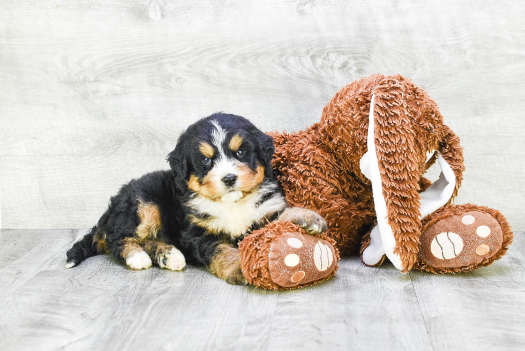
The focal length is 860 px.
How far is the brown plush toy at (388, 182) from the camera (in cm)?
109.7
